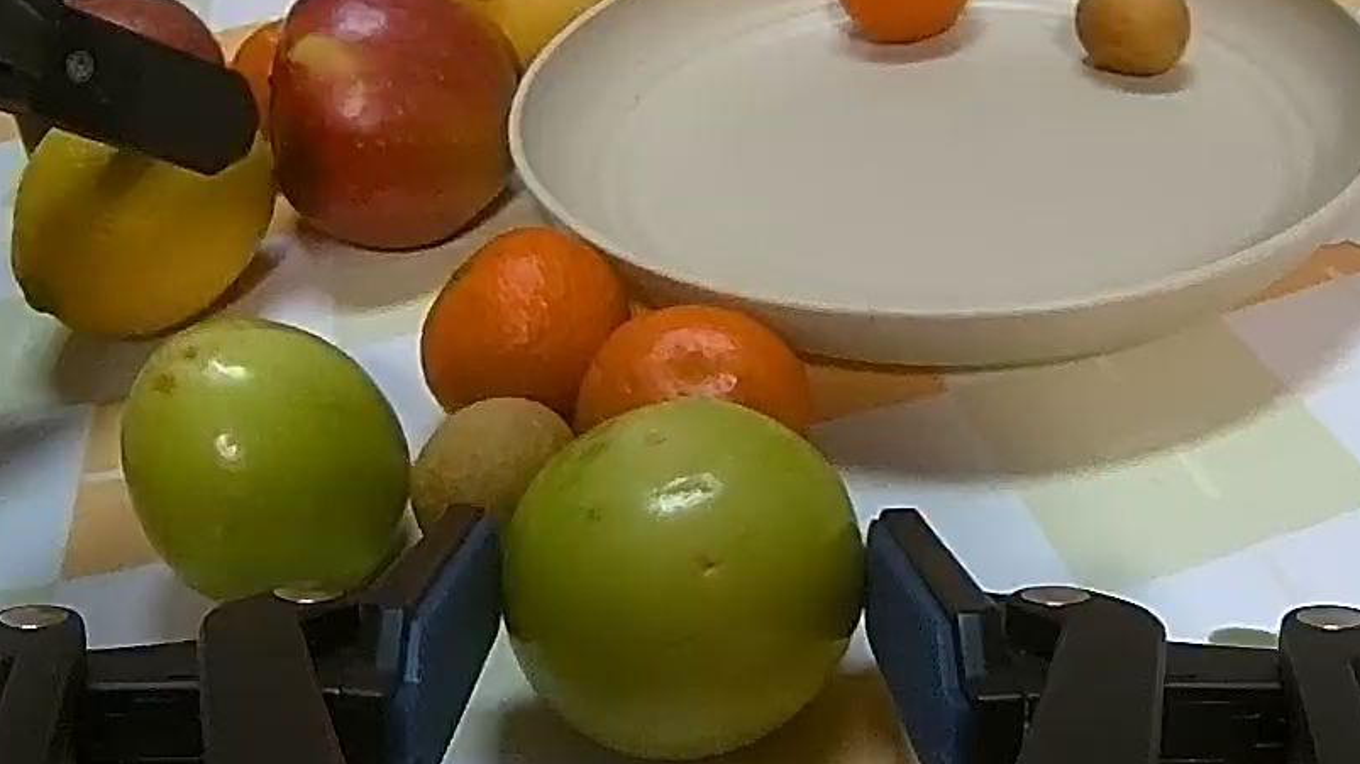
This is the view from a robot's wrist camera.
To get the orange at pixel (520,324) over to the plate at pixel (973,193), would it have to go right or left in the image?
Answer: Right
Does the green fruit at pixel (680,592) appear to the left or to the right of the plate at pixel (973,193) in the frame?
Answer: Left
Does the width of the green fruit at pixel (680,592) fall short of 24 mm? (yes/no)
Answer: No
